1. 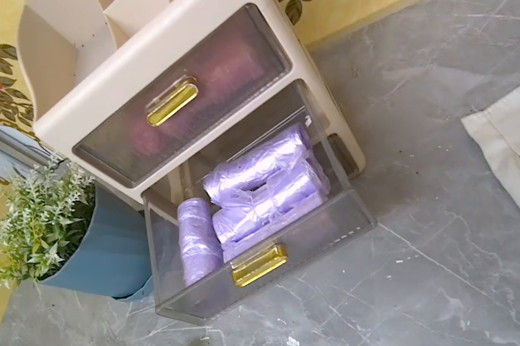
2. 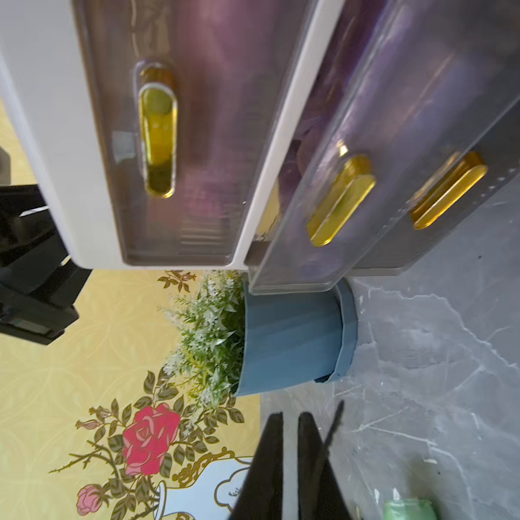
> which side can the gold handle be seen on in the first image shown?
left
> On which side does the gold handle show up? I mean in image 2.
right
